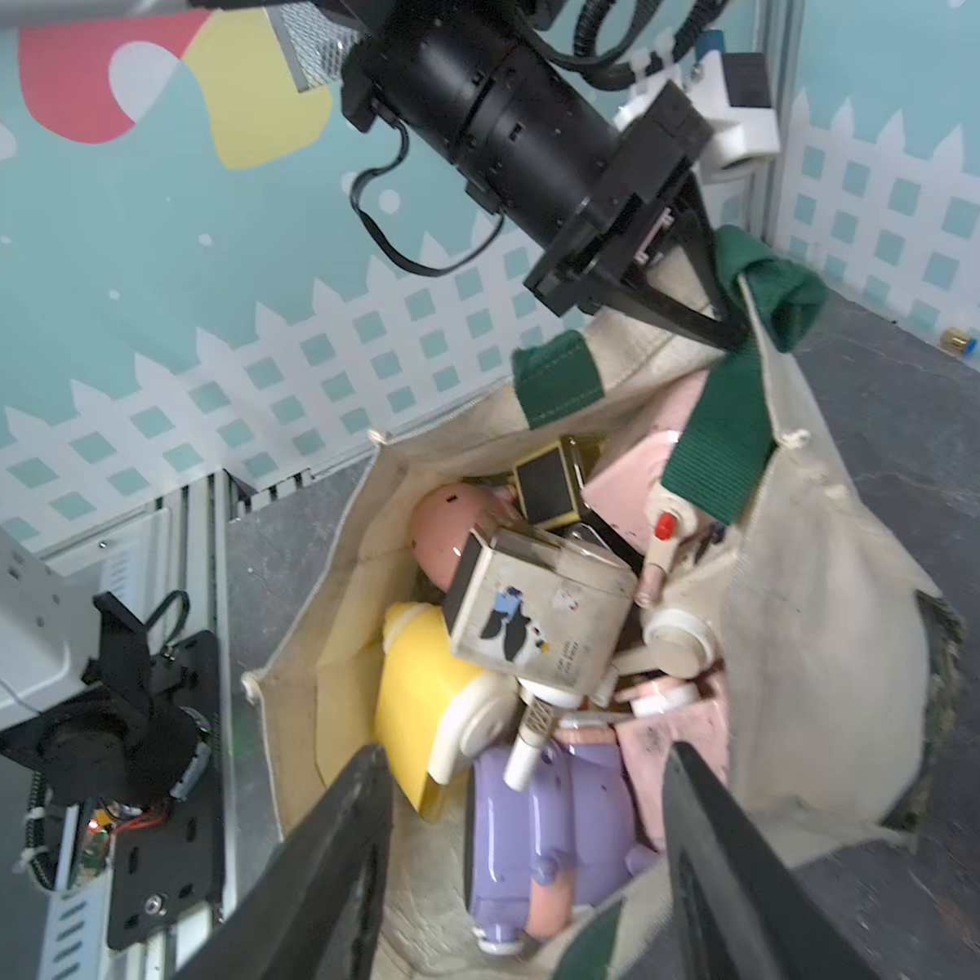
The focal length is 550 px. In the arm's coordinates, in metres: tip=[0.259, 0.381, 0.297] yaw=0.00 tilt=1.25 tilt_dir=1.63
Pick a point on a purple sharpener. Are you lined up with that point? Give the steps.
Purple sharpener: pixel (560, 828)
Spot straight below the gripper: (623, 977)
Gap right in the image ≈ -0.017 m
Gap up in the image ≈ 0.038 m
Image right, in the arm's axes = (cos(yaw), sin(yaw)) = (cos(0.00), sin(0.00)) = (1.000, 0.000)
Image up, in the arm's axes = (-sin(yaw), cos(yaw)) = (0.000, 1.000)
Move = gap right · image right + gap up · image up = -0.017 · (1.000, 0.000) + 0.038 · (0.000, 1.000) = (-0.017, 0.038) m
Target = tip + move = (0.259, 0.381) + (-0.017, 0.038) = (0.242, 0.419) m
Distance to move = √((-0.017)² + 0.038²) = 0.042 m
Lined up (within 0.02 m)? 0.042 ≥ 0.02, so no
